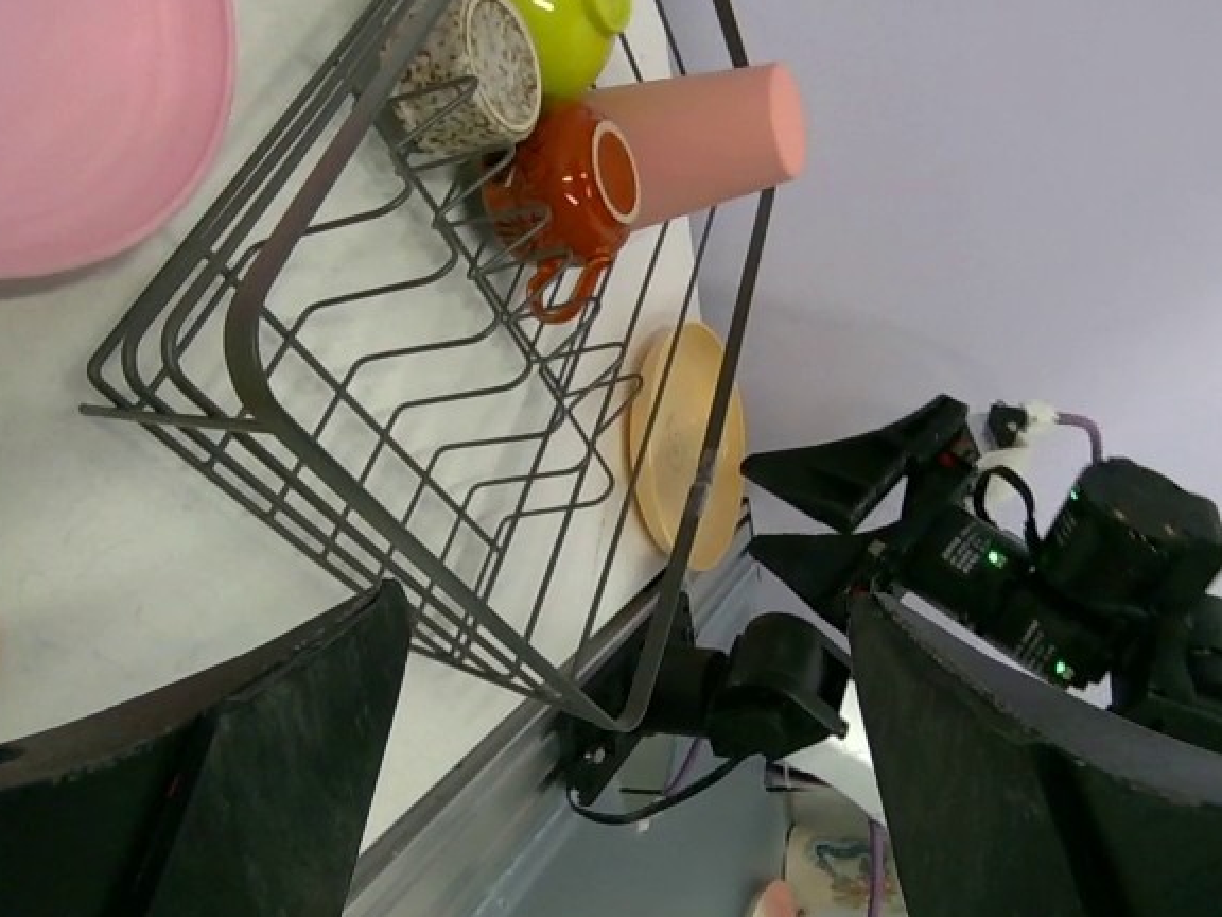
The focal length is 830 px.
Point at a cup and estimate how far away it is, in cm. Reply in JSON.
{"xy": [718, 139], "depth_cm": 43.9}
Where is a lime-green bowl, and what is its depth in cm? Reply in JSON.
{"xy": [571, 24], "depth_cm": 40.2}
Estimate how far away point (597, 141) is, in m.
0.400
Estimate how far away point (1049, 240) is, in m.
0.658
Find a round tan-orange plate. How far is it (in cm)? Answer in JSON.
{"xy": [671, 457], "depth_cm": 67.4}
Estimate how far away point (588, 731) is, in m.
0.540
